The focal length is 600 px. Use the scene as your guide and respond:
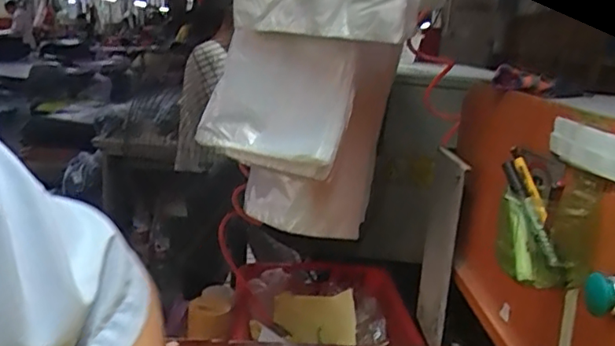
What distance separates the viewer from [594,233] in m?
0.549

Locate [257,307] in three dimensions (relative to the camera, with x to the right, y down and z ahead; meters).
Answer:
(-0.108, 0.289, 1.284)

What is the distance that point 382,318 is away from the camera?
1.273 meters

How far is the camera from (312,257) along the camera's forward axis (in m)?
1.717

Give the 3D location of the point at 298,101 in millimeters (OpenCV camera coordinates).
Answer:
(-13, -103, 865)

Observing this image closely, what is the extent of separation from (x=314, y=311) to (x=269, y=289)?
122 mm

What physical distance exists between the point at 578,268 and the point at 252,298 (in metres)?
0.845

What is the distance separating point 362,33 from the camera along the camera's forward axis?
0.722 meters

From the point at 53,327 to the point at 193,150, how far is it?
89.52 inches

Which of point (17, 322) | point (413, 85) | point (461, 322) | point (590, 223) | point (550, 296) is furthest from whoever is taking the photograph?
point (413, 85)

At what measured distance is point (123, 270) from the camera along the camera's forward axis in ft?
1.307

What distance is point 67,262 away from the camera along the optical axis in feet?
1.137

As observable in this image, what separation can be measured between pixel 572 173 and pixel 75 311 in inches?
19.63

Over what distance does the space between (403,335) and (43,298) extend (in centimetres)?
98.2

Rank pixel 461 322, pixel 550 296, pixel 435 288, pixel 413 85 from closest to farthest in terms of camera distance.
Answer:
pixel 550 296
pixel 461 322
pixel 435 288
pixel 413 85

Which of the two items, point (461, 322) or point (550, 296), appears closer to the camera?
point (550, 296)

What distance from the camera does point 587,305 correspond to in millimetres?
552

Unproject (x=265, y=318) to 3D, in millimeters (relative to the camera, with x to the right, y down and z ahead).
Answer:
(-90, 312, 1271)

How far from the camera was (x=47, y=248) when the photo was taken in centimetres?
34.1

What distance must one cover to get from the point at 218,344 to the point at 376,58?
538 mm

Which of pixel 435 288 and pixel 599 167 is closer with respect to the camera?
pixel 599 167

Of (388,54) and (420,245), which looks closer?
(388,54)

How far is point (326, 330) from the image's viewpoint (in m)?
1.226
